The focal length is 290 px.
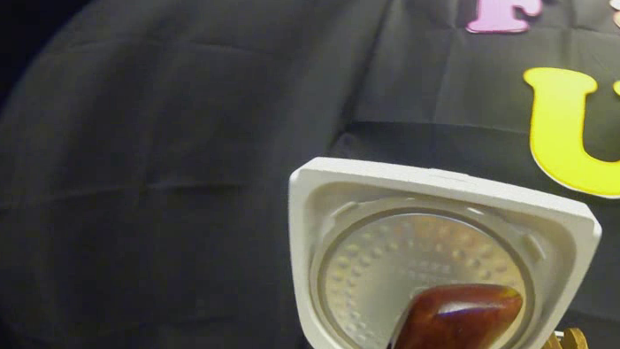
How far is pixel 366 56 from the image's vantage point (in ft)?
2.776

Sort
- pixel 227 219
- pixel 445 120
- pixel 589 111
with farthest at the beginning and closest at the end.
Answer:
pixel 227 219, pixel 445 120, pixel 589 111

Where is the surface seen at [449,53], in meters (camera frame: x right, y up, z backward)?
(0.336, 0.396, -0.657)

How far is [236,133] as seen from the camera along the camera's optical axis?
2.611 ft

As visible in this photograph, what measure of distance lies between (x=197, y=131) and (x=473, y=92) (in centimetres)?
70.6

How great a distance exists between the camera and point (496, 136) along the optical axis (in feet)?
1.716

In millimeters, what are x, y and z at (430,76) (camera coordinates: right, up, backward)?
(291, 311, -683)

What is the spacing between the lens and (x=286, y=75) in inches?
31.01

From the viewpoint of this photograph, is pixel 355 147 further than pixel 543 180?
Yes

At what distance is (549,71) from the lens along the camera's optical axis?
441 mm

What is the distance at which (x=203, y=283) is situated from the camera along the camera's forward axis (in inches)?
32.23

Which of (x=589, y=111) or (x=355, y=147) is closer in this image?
(x=589, y=111)

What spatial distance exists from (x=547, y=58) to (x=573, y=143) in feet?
0.848

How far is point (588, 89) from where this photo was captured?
1.213 ft

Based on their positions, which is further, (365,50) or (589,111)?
(365,50)

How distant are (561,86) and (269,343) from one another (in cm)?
122.8

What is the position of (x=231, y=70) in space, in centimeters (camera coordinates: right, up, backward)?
(-23.5, 33.0, -73.0)

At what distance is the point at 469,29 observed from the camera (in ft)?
2.013

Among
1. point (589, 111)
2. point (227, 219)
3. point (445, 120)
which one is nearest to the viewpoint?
point (589, 111)

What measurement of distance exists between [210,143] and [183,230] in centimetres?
28.4

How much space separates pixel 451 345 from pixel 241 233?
0.861m

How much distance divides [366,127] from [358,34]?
37.3cm

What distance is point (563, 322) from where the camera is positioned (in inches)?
12.52
